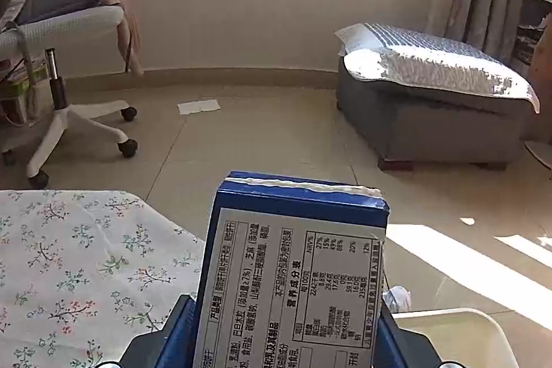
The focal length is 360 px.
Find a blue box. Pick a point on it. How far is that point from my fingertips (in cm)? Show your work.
Where the fingertips would meet: pixel (285, 314), depth: about 12.9 cm
Blue box: pixel (280, 353), depth: about 9.8 cm
Ahead = object depth - fingertip depth = 9.8 - 12.9 = -3.1 cm
Right of the fingertips: about -0.2 cm
Down from the fingertips: about 0.3 cm
Straight-line distance = sqrt(ahead^2 + right^2 + down^2) = sqrt((-3.1)^2 + (-0.2)^2 + 0.3^2) = 3.1 cm
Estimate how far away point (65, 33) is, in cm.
76.1
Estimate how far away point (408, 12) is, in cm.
146.6
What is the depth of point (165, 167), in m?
1.068
